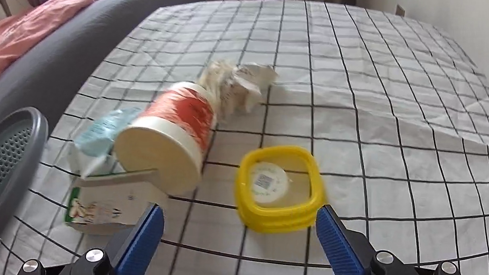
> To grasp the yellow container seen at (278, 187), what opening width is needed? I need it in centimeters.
6.5 cm, roughly.
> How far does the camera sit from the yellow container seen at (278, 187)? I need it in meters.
It's roughly 0.181 m from the lens.
